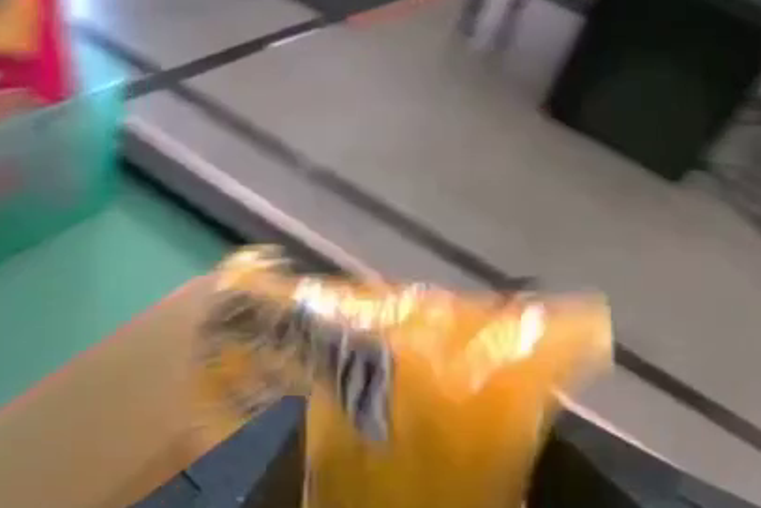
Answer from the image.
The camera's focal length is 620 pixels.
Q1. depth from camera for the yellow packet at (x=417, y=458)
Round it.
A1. ~9 cm

